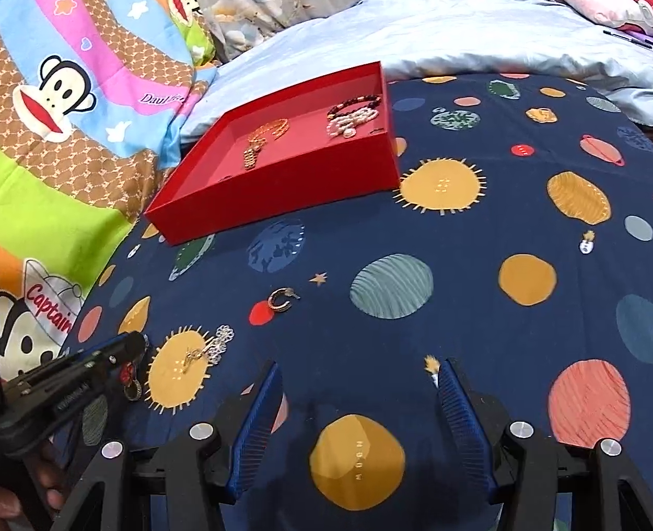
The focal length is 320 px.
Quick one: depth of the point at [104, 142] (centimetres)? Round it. about 48 centimetres
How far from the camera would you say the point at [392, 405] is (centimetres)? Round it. about 14 centimetres
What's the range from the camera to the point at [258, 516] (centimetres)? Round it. about 12 centimetres
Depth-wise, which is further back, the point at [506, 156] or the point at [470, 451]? the point at [506, 156]
